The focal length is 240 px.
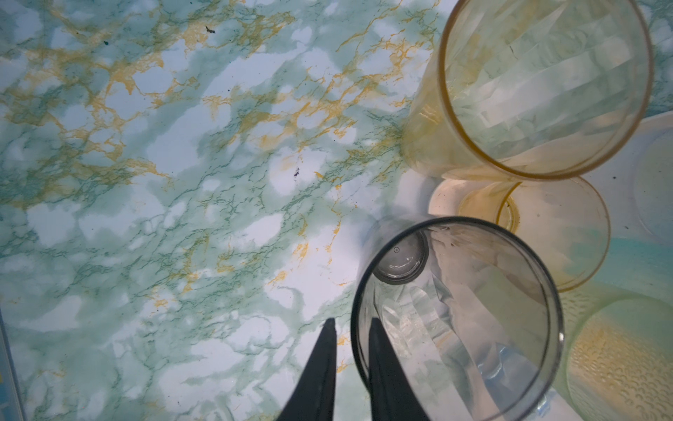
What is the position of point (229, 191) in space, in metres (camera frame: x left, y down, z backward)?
(0.120, -0.003, -0.233)

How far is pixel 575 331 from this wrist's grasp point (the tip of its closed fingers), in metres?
0.13

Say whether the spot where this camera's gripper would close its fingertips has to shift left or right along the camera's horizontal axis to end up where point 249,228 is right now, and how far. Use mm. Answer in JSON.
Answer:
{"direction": "left", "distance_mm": 100}

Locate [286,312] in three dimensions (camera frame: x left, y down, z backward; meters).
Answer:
(0.064, 0.108, -0.233)

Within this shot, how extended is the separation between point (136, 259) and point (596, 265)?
1.245 feet

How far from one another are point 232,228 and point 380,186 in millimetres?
152

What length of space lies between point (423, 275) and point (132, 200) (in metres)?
0.30

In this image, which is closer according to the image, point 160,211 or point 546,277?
point 546,277

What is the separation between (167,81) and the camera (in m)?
0.23

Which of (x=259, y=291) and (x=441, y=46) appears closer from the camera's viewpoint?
(x=441, y=46)

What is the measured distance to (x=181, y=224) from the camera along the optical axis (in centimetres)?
23.3

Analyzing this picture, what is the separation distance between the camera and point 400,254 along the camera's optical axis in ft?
0.75

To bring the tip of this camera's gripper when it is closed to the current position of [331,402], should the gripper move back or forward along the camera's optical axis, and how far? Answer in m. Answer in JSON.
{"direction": "back", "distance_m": 0.021}

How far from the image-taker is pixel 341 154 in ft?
0.76

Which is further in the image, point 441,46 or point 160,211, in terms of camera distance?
point 160,211

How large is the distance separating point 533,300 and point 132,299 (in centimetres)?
32.8

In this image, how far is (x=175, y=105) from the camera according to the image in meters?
0.23

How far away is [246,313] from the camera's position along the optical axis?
0.23 m

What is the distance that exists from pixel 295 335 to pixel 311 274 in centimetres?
5.9

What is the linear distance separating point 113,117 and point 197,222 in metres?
0.13

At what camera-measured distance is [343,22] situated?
9.11 inches

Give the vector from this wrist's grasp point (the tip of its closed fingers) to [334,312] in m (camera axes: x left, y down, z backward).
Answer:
(0.016, 0.057, -0.139)

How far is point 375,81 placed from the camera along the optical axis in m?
0.23

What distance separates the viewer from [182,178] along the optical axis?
0.765ft

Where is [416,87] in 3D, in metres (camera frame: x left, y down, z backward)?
(-0.064, -0.099, -0.231)
